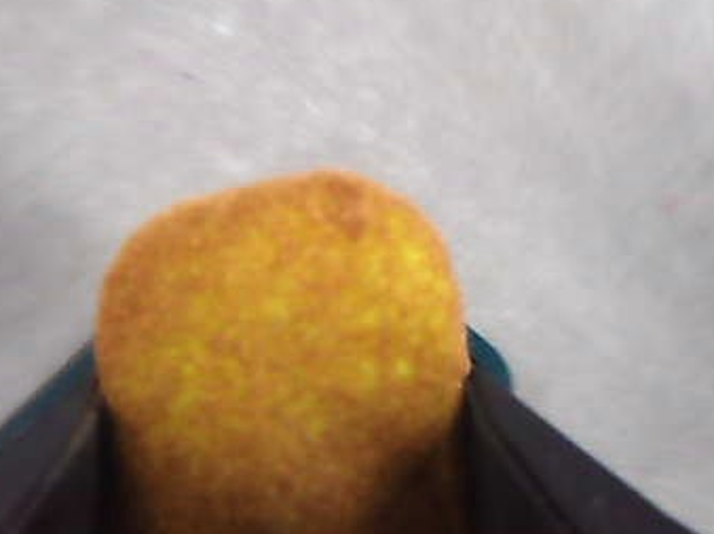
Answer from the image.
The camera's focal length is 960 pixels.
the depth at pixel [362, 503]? Estimated at 10.6 centimetres.
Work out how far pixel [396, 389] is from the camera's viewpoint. Its depth is about 10.9 centimetres.
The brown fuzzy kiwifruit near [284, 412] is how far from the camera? It's roughly 10.4 centimetres from the lens.
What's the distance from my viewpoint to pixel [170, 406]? Roughly 10.6 centimetres from the viewpoint.
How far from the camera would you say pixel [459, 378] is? Around 11.8 centimetres.
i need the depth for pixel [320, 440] About 10.5 centimetres from the camera.
